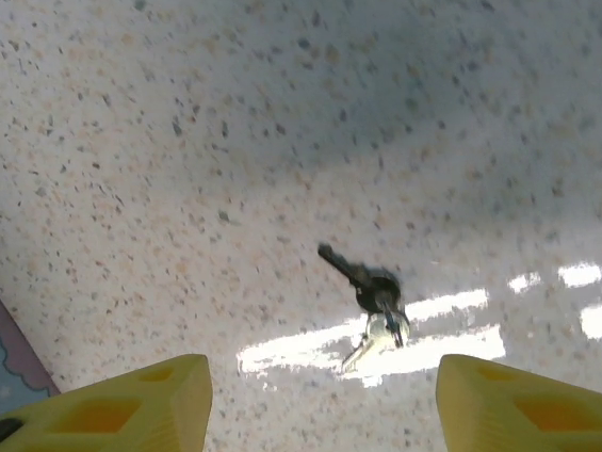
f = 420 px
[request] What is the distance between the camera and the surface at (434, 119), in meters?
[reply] The depth is 0.113 m.
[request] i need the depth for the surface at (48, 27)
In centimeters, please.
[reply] 13.2 cm, roughly.
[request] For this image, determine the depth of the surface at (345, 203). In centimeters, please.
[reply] Roughly 12.7 cm from the viewpoint.
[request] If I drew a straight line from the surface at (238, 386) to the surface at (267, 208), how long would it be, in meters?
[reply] They're about 0.074 m apart.
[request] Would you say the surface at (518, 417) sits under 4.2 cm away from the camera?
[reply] no
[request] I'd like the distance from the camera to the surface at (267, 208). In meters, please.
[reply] The camera is 0.134 m from the surface at (267, 208).
